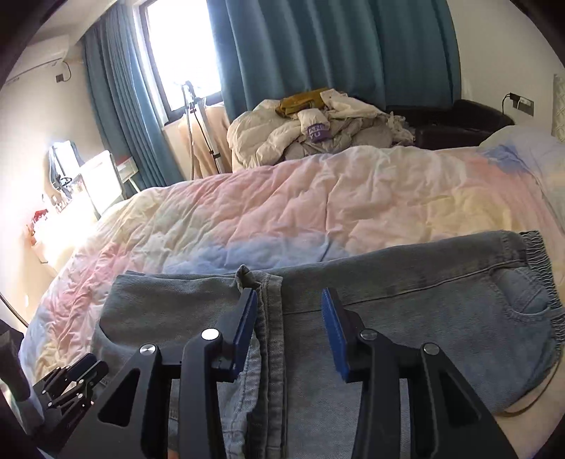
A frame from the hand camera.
| hem pixel | x=265, y=293 |
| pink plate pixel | pink plate not visible |
